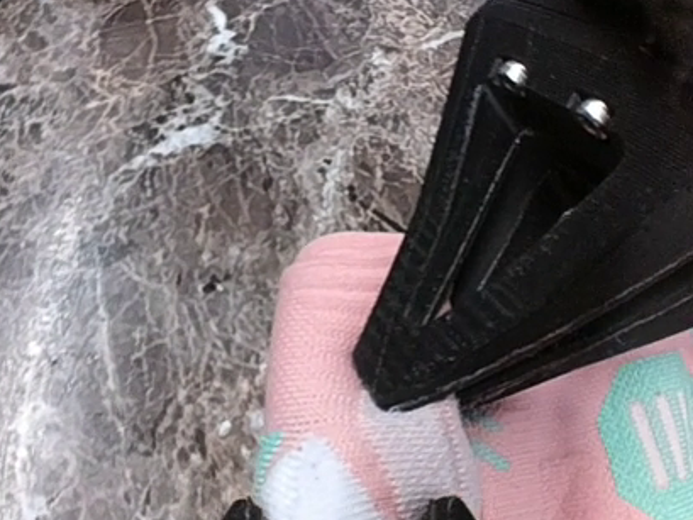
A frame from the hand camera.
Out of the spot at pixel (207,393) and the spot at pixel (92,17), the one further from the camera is the spot at pixel (92,17).
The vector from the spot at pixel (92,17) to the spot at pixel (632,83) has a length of 16.7 centimeters.
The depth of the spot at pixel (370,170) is 16.6 centimeters.
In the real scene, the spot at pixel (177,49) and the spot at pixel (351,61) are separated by 5.8 centimeters, point to point.
